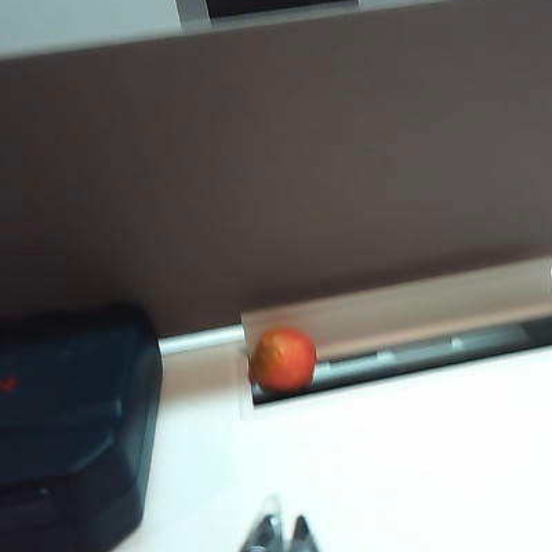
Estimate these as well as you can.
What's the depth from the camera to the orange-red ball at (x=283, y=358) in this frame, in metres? 0.644 m
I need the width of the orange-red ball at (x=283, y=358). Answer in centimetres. 7.1 cm
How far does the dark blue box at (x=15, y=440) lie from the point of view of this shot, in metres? 0.487 m
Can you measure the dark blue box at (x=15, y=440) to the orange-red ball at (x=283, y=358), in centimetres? 25.2 cm
